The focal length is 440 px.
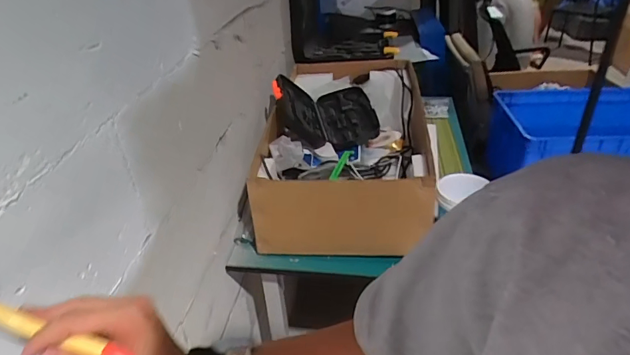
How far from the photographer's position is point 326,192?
844 millimetres

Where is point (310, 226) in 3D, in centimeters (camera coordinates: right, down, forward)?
(-1.0, 10.2, 91.4)

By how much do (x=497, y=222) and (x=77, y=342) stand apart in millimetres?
319

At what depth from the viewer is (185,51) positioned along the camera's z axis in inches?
29.45

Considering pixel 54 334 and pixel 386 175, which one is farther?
pixel 386 175

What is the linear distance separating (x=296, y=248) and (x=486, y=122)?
1.058 m

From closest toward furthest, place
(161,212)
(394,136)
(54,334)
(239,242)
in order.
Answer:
(54,334)
(161,212)
(239,242)
(394,136)

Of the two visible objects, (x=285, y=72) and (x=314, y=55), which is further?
(x=314, y=55)

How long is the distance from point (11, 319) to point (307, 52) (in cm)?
126.7

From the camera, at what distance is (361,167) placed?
1.099m

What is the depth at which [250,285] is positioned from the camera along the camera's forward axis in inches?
43.90

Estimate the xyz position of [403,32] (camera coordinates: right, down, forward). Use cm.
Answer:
(33.3, -54.6, 165.8)

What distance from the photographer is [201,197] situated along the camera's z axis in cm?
87.1

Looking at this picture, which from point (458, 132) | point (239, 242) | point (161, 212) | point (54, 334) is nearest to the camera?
point (54, 334)

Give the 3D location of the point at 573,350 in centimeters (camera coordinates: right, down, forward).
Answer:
(12.4, 8.3, 21.0)

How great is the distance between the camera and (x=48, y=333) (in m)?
0.336

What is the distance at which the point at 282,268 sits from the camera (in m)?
0.972

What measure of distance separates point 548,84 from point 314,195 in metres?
1.532

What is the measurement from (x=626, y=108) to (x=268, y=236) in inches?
48.29

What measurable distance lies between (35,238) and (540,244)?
0.520m

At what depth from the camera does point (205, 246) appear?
888 millimetres

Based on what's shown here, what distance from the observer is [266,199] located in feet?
2.875

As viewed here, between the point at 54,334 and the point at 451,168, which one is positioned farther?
the point at 451,168
